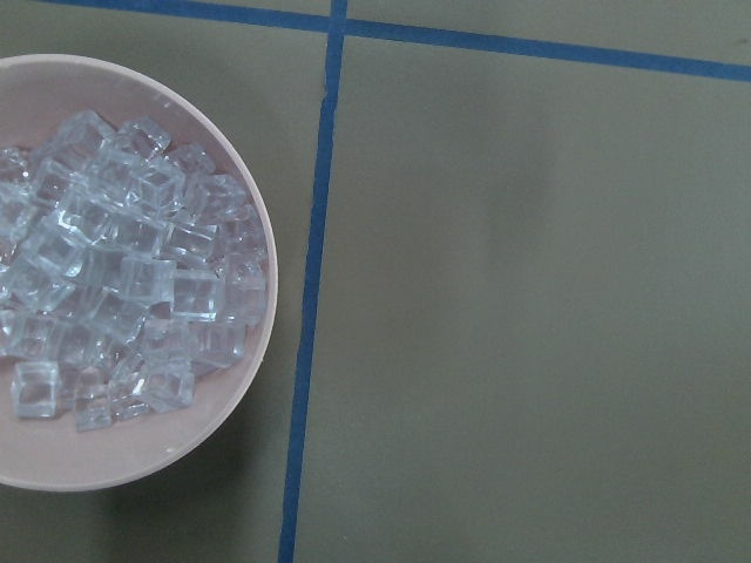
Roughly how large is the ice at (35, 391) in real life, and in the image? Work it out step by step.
Physical size ≈ 3.0 cm
Endpoints: (35, 361), (35, 416)
Apparent size = 416 - 361 = 55 px
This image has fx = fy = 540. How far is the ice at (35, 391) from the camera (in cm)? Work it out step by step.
Depth = focal length × physical size / apparent size = 540 × 3.0 / 55 = 29.5 cm
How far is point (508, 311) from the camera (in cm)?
35.8
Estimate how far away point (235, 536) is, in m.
0.36
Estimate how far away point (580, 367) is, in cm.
36.3
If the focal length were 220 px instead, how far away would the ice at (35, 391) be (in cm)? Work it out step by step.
Depth = focal length × physical size / apparent size = 220 × 3.0 / 55 = 12.0 cm
